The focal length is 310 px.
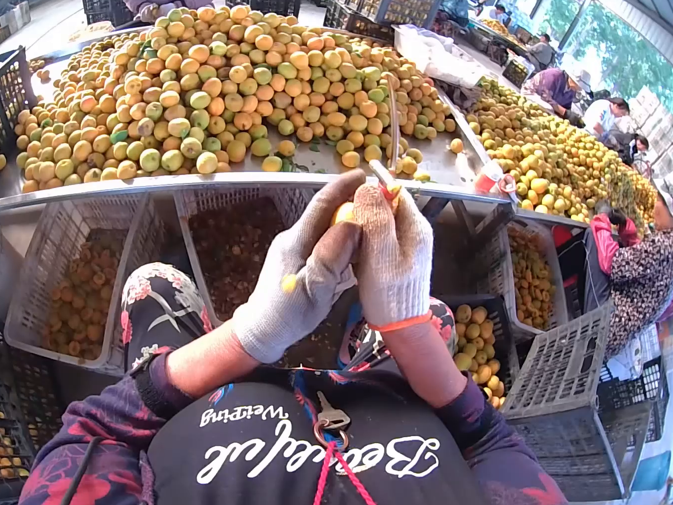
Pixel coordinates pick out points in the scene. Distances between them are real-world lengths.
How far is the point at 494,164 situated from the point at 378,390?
2.307 ft

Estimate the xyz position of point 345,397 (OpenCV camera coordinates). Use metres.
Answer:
(0.010, 0.127, 0.247)

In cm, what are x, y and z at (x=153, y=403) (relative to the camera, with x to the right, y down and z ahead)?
(-15.3, 12.9, 20.2)

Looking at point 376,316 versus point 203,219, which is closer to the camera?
point 376,316

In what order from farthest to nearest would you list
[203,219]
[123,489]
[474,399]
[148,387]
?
[203,219] > [474,399] > [148,387] > [123,489]

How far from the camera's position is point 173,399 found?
20.5 centimetres

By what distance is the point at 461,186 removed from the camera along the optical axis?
2.644 ft

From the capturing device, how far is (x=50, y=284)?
588 mm

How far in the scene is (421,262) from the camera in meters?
0.23

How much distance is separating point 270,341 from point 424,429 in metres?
0.14

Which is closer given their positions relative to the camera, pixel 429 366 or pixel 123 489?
pixel 123 489

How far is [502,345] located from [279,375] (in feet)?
2.61

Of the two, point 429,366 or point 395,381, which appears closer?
point 429,366

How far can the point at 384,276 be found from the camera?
0.22m

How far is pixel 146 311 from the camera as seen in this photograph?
395 mm

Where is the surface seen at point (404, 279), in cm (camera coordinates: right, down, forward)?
(5.0, 1.9, 21.8)

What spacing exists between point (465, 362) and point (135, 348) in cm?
74.4

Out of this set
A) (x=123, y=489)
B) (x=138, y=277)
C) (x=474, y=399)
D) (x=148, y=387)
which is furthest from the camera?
(x=138, y=277)

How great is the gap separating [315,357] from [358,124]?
0.65 metres

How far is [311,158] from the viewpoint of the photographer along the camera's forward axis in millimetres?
705

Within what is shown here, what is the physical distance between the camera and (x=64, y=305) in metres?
0.61

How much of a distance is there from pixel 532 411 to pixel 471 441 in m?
0.46

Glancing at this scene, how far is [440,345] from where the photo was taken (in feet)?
0.82
